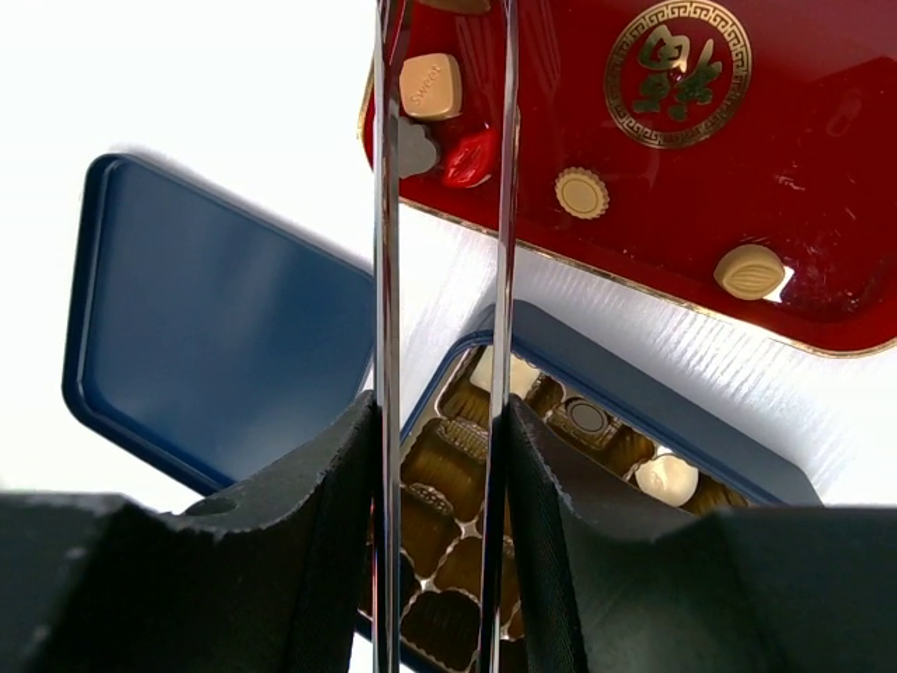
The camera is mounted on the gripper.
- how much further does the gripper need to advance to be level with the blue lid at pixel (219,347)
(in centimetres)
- 11.9 centimetres.
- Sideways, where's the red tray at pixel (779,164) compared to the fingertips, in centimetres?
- Right 13.4 centimetres.
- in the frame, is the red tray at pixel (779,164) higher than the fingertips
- Yes.
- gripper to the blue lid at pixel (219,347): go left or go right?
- Left.
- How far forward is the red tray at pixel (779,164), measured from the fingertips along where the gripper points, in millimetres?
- 110 millimetres.
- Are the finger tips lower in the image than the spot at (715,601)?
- No.
